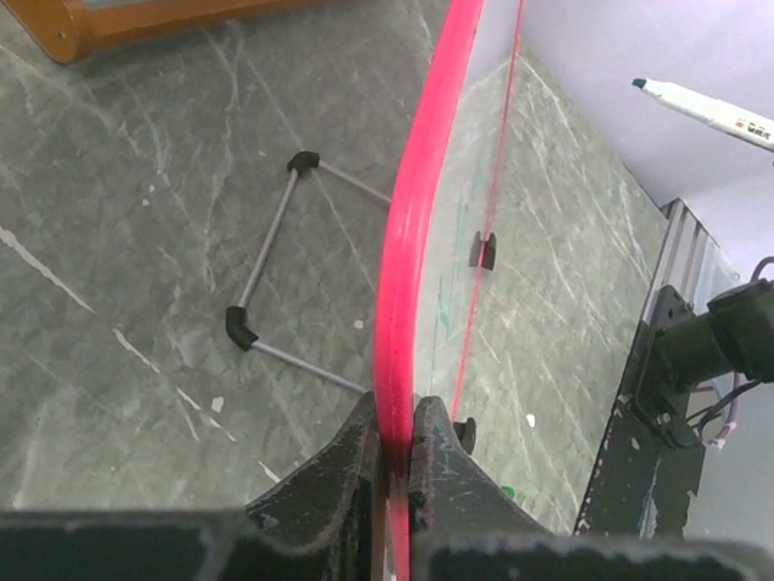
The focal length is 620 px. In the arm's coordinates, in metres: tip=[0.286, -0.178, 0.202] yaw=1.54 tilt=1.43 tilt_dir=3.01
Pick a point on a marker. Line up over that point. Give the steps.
Marker: at (714, 113)
Spot straight below the gripper: (159, 535)
Offset right in the picture ≈ 0.099 m
Offset up in the picture ≈ 0.126 m
Picture right, in the arm's axes = (cos(yaw), sin(yaw)) = (cos(1.54), sin(1.54)) = (0.031, 1.000)
Picture up, in the arm's axes = (-sin(yaw), cos(yaw)) = (-1.000, 0.031)
Move = offset right × picture right + offset up × picture up = 0.099 × (0.031, 1.000) + 0.126 × (-1.000, 0.031) = (-0.123, 0.103) m
Goal = tip + move = (0.286, -0.178) + (-0.123, 0.103) = (0.163, -0.075) m
Length of the move = √((-0.123)² + 0.103²) = 0.160 m
Lined up before the move (within 0.02 m)? 0.160 ≥ 0.02, so no
